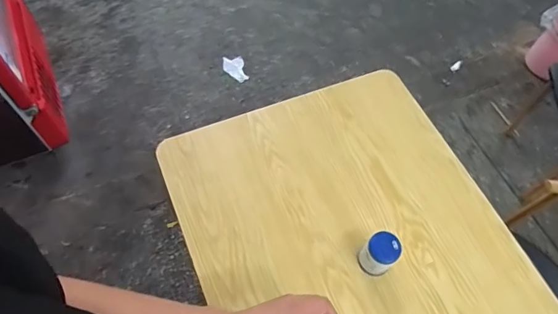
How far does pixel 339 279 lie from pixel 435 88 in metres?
1.238

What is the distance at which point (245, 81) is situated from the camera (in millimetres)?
1822

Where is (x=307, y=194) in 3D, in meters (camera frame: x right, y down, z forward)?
(0.057, 0.074, 0.848)

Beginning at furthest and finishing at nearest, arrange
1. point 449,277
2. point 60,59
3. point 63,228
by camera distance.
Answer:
point 60,59 > point 63,228 > point 449,277

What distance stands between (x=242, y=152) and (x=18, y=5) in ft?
3.481

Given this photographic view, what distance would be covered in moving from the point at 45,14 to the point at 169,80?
59.8cm

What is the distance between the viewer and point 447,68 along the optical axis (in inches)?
71.08

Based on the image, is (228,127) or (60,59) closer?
(228,127)

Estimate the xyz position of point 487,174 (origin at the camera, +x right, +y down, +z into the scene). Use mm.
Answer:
(815, 69, 1670)

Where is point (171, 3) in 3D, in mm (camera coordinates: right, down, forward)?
(-489, -696, 1943)

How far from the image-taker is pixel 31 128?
1331 mm

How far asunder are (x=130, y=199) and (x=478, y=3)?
162.0cm

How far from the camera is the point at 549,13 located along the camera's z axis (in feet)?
5.820

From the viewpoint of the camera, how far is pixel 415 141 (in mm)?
905

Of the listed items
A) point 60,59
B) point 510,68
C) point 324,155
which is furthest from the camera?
point 510,68

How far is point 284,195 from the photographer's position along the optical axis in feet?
2.757

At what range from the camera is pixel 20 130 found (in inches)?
52.07

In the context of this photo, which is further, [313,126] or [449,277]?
[313,126]

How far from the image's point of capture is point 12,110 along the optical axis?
1256 millimetres

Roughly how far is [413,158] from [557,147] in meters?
1.249

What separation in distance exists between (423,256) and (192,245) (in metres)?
0.435

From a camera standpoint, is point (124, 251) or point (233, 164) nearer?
point (233, 164)

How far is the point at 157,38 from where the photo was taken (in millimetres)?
1861
